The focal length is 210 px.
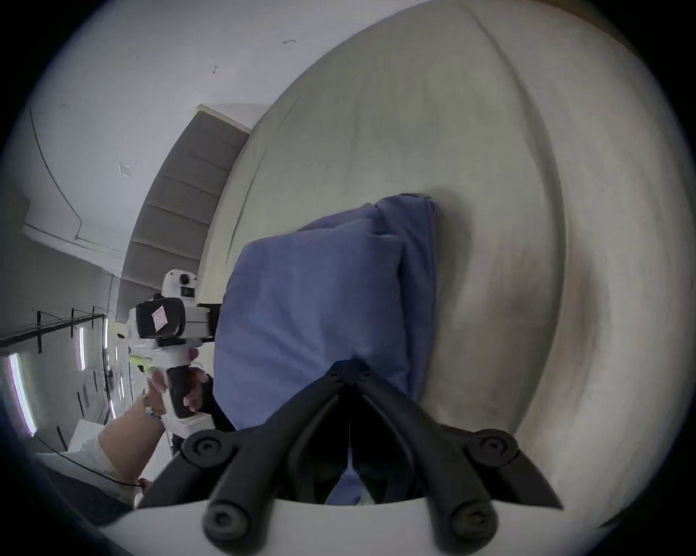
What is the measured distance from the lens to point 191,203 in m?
0.717

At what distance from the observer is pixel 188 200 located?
706 millimetres

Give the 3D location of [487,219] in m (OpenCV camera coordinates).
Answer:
(0.075, -0.031, 0.091)

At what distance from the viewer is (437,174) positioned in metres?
0.116

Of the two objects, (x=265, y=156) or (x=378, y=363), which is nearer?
(x=378, y=363)

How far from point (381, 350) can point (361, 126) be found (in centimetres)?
21.6

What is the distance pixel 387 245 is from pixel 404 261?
0.013 m

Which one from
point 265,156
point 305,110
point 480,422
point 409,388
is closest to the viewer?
point 480,422

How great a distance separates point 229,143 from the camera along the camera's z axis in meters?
0.836

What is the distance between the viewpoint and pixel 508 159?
8.4 centimetres

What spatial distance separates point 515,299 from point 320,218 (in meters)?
0.165

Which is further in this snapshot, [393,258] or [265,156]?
[265,156]

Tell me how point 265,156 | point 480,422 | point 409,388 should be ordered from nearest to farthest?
point 480,422 → point 409,388 → point 265,156

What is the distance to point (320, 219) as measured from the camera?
0.178 m

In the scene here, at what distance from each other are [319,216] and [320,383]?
15.1 centimetres

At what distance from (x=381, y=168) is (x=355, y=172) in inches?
1.16

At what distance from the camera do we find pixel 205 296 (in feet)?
1.627

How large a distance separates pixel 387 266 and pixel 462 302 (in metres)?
0.045

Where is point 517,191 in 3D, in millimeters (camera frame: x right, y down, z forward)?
(93, -47, 80)

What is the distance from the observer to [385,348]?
0.340 feet

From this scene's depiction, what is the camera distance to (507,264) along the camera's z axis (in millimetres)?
81

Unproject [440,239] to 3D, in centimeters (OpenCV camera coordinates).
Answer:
(5.3, -2.2, 10.8)

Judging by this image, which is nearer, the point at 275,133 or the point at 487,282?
the point at 487,282
